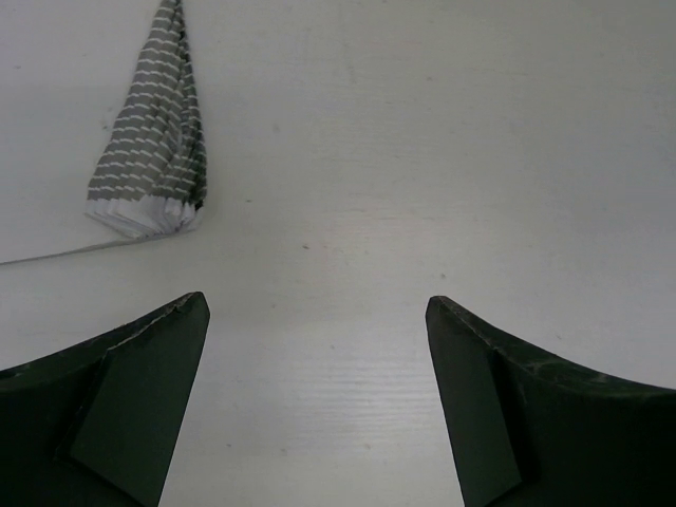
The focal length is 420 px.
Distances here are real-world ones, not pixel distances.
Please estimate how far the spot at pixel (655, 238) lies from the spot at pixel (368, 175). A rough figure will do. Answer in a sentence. The real-world distance between the spot at pixel (655, 238) and the spot at pixel (368, 175) is approximately 219 millimetres.
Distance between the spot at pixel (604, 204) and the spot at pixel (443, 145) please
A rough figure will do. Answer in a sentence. Measured in 3D, the distance from the spot at pixel (604, 204) to the spot at pixel (443, 145) is 128 millimetres.
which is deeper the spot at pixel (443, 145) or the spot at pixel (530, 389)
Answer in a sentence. Depth comparison of the spot at pixel (443, 145) and the spot at pixel (530, 389): the farther is the spot at pixel (443, 145).
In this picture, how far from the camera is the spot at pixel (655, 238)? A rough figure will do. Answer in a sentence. The spot at pixel (655, 238) is at a depth of 302 millimetres.
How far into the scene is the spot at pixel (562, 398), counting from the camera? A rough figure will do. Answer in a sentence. The camera sees the spot at pixel (562, 398) at a depth of 63 millimetres.
